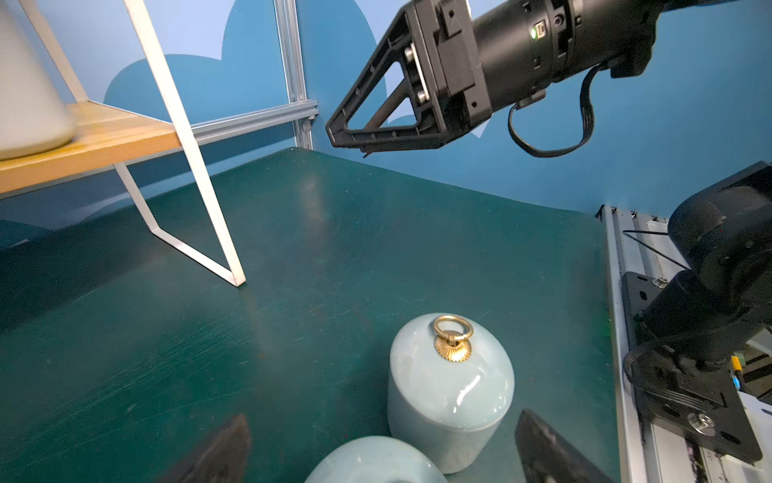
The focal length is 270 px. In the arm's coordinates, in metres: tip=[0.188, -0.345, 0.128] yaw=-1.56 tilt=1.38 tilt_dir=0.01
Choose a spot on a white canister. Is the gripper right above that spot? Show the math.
White canister: pixel (451, 376)
Going straight down, the gripper lands at: (379, 462)
Error right in the picture ~ 0.040 m
Error up in the picture ~ 0.039 m
Picture right, in the arm's axes = (cos(yaw), sin(yaw)) = (cos(-1.56), sin(-1.56)) = (0.011, -1.000)
Picture up, in the arm's axes = (-sin(yaw), cos(yaw)) = (1.000, 0.011)
Move = error right * picture right + error up * picture up = 0.040 * (0.011, -1.000) + 0.039 * (1.000, 0.011) = (0.039, -0.040) m
Target = tip + move = (0.188, -0.345) + (0.039, -0.040) = (0.227, -0.385) m
Distance to move = sqrt(0.039**2 + (-0.040)**2) = 0.056 m
Lined up (within 0.02 m)? 0.056 >= 0.02, so no
